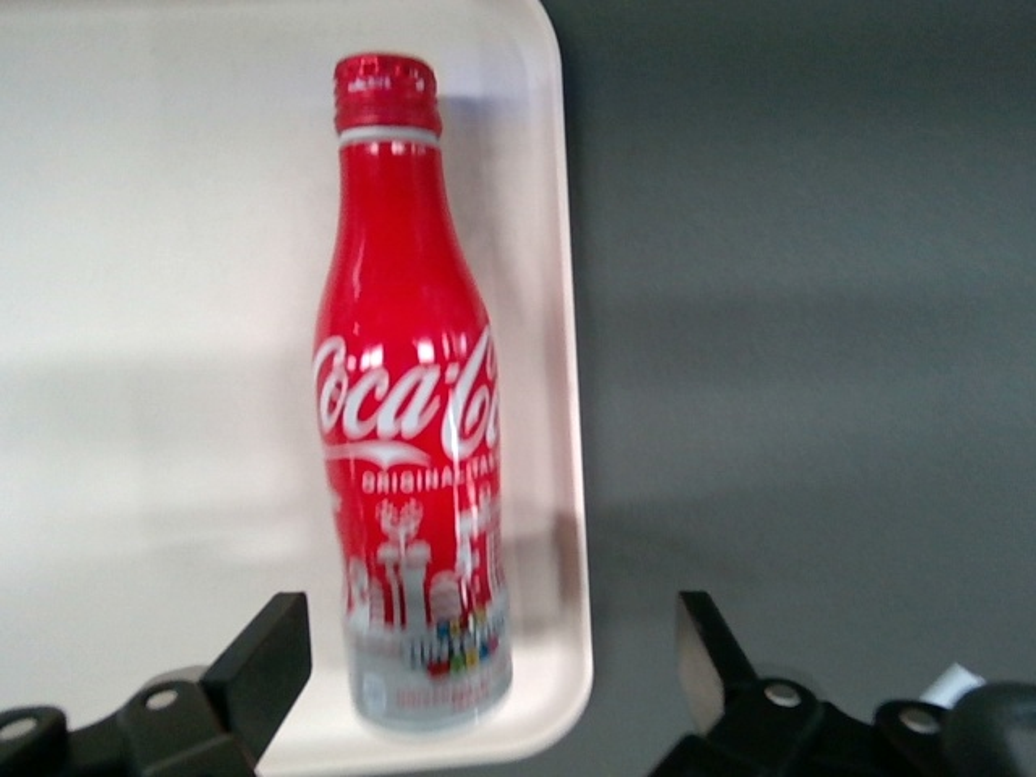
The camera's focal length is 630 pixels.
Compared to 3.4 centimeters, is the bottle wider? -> Yes.
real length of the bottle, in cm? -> 18.5 centimeters.
